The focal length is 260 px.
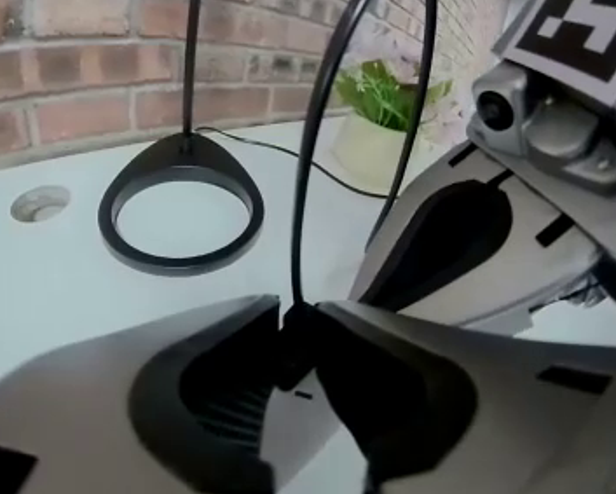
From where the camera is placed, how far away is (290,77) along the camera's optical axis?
15.89 inches

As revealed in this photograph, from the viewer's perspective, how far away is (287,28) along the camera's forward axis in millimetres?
327

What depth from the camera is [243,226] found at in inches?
8.85

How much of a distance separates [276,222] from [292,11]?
357 mm

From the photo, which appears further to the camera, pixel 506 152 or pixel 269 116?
pixel 269 116

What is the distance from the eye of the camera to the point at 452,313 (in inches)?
3.54

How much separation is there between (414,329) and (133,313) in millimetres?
152

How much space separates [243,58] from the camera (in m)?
0.313

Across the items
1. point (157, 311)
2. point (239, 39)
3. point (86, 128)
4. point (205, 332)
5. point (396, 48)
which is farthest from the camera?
point (239, 39)

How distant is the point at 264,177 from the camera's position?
29.5 centimetres

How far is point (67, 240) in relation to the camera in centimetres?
16.0

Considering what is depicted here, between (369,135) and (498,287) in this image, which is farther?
(369,135)

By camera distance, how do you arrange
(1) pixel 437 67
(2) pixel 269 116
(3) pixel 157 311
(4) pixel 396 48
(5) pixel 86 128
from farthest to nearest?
1. (1) pixel 437 67
2. (2) pixel 269 116
3. (4) pixel 396 48
4. (5) pixel 86 128
5. (3) pixel 157 311

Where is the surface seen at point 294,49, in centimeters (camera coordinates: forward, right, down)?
(36.6, -2.0, -33.6)

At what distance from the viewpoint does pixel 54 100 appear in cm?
17.9

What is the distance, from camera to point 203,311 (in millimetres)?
92

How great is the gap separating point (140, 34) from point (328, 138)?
339mm

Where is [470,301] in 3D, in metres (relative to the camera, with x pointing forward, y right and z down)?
(0.087, 0.055, 0.021)

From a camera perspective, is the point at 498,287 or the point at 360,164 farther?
the point at 360,164

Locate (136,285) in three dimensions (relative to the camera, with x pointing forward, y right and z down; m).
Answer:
(0.159, -0.111, 0.031)

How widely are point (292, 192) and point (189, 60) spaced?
184mm

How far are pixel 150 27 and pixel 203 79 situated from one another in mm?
103

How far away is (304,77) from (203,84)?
21.5cm
